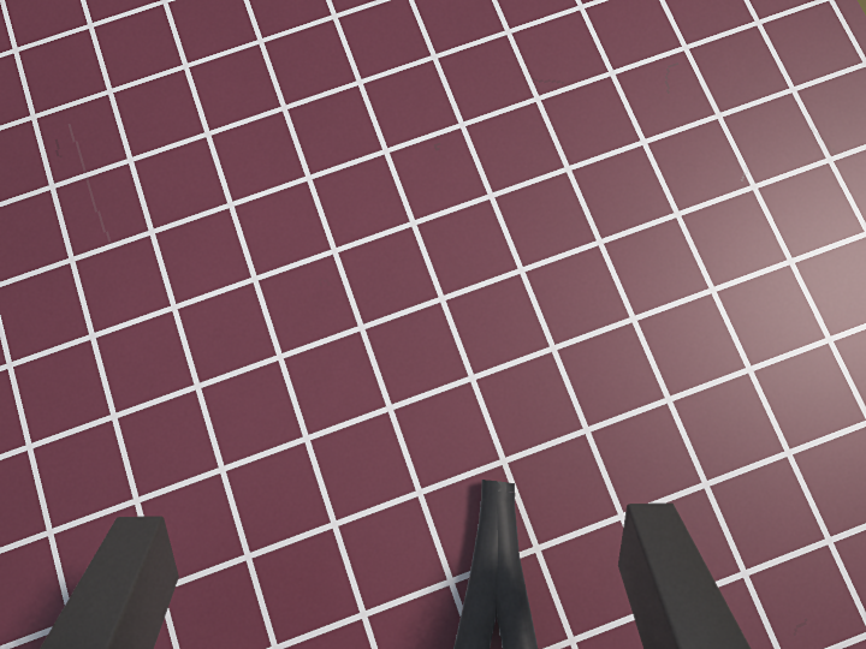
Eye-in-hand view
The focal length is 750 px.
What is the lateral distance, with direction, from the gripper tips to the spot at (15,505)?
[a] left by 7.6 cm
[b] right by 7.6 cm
a
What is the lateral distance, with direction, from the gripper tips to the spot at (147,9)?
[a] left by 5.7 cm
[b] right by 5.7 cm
a
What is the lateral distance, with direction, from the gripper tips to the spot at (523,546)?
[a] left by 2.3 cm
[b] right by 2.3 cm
b
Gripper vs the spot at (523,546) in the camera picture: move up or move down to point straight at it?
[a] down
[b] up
a
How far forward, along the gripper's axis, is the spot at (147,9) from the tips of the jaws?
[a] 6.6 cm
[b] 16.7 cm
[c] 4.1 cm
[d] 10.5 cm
d
